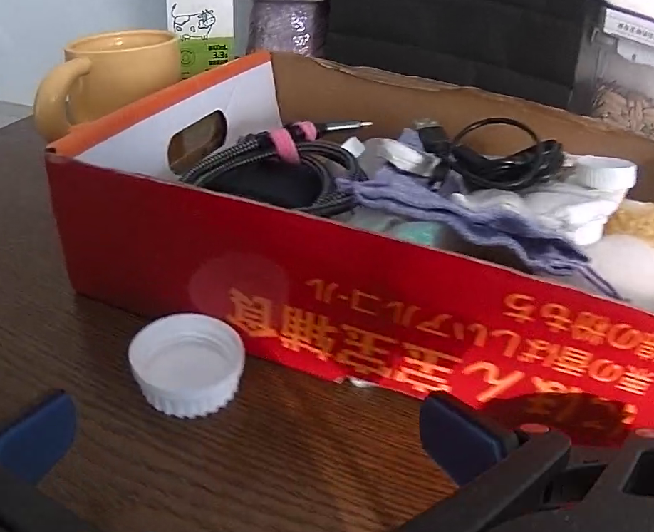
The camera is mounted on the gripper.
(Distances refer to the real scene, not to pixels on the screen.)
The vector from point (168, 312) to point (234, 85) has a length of 177 mm.
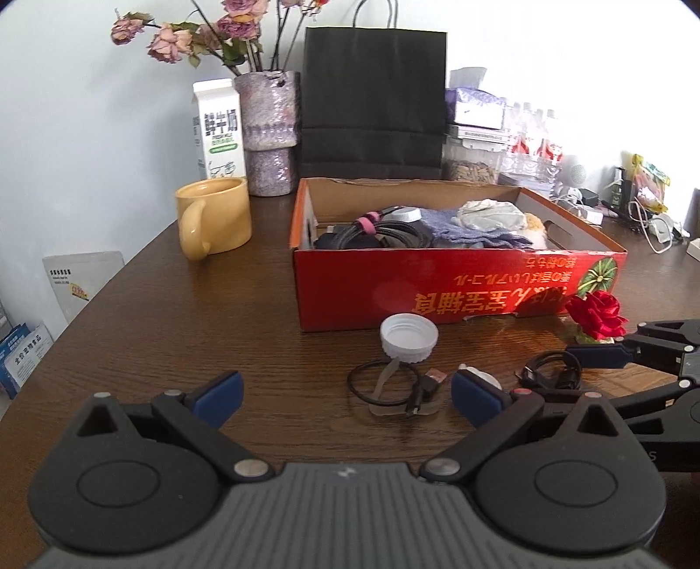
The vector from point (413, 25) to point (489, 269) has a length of 590 mm.
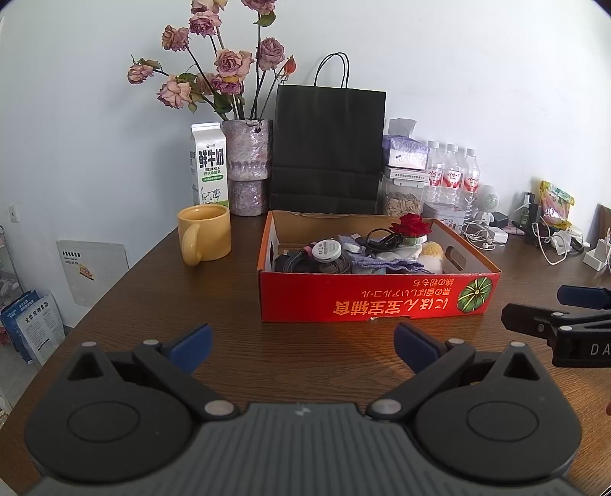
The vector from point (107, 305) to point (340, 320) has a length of 328 mm.
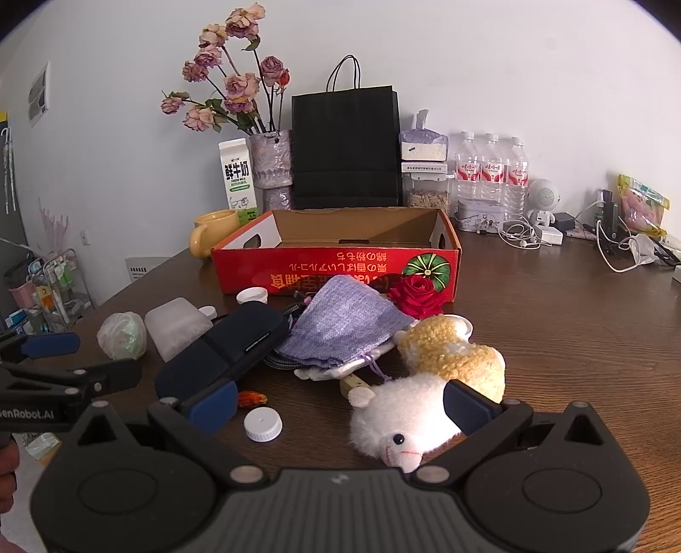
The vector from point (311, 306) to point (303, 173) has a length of 521 mm.
